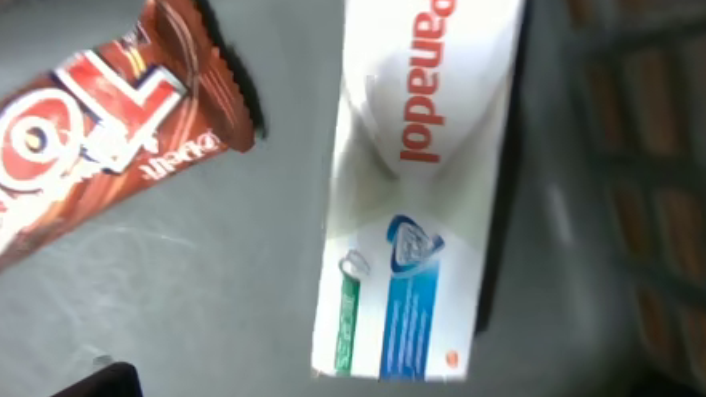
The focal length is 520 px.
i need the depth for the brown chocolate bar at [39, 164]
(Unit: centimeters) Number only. 15.2
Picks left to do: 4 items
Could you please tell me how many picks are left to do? 4 items
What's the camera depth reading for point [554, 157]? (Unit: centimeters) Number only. 16.9
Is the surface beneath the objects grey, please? Yes, the surface beneath the objects is grey.
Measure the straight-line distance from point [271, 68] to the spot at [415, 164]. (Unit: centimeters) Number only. 5.7
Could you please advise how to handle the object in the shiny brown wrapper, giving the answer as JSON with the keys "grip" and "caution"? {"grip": "hold gently across the middle of the wrapper", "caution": "avoid squeezing hard, as the contents may break or the wrapper may tear"}
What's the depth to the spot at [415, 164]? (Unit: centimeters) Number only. 14.5
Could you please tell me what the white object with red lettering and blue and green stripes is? A Panadol medicine box
